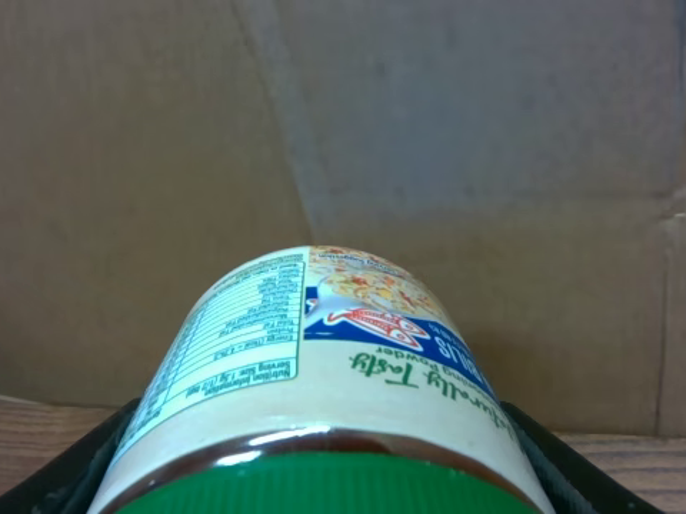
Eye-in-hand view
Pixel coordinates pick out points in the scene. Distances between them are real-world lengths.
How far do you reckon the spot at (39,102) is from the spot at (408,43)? 18.9 centimeters
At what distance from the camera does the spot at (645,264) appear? 18.1 centimeters
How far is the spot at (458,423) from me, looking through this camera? 6.4 centimeters
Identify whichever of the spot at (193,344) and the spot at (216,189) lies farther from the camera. the spot at (216,189)
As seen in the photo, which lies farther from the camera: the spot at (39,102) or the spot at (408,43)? the spot at (39,102)
